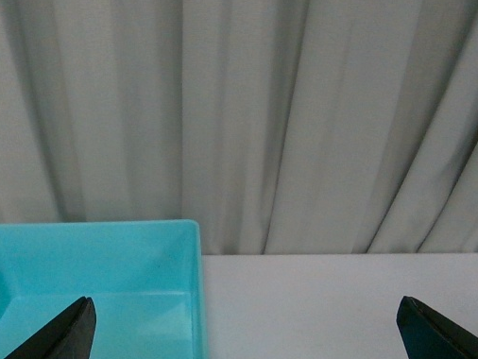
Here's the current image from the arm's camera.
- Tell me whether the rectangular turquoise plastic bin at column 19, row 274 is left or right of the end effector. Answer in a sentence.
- In this image, the rectangular turquoise plastic bin at column 19, row 274 sits on the gripper's left.
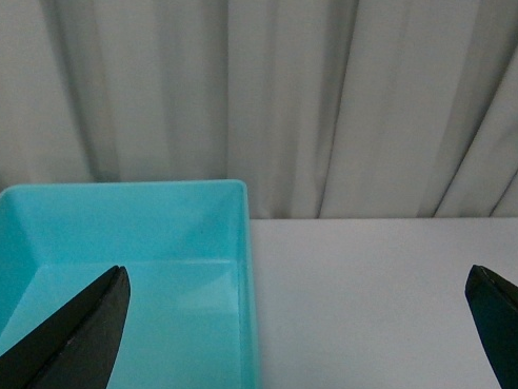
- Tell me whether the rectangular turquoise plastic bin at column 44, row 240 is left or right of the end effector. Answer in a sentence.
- In this image, the rectangular turquoise plastic bin at column 44, row 240 sits on the gripper's left.
